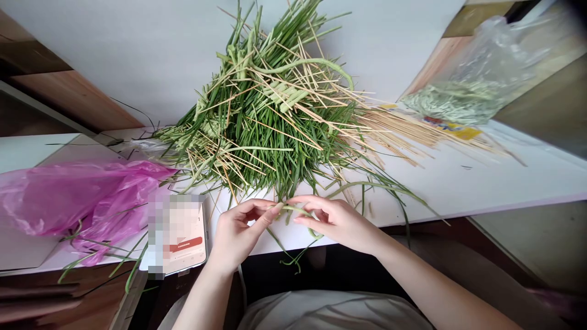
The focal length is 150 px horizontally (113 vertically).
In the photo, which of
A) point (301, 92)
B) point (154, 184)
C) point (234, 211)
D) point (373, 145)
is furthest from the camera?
point (373, 145)

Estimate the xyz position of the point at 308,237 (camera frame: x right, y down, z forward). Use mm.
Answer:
(37, 170, 267)

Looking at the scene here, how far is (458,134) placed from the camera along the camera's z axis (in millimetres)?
435

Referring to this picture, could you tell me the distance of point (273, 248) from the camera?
26.3 cm

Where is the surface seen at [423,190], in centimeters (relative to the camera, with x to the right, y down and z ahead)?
(29.9, 6.9, 32.2)

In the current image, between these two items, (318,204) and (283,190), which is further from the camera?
(283,190)

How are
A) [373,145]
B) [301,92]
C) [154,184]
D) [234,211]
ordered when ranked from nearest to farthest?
[234,211]
[301,92]
[154,184]
[373,145]

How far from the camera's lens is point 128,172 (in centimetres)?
33.6

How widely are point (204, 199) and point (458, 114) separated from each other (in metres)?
0.80

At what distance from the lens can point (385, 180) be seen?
1.142 feet

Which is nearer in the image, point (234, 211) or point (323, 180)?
point (234, 211)

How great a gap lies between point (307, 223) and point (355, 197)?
165 mm

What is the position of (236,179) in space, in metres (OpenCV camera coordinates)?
(-0.128, 0.040, 0.365)

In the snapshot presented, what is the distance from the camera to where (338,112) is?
1.219 ft

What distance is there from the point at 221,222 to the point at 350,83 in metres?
0.41

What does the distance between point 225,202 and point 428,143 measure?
59.4 centimetres

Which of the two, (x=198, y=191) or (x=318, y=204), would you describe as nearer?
(x=318, y=204)

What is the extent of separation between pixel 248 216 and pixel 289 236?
0.10m

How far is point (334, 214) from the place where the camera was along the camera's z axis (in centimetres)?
19.7

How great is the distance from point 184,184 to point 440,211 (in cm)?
57.8

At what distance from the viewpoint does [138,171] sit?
0.35 m

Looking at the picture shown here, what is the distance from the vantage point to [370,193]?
32.7 cm

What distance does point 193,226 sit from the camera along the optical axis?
283 millimetres
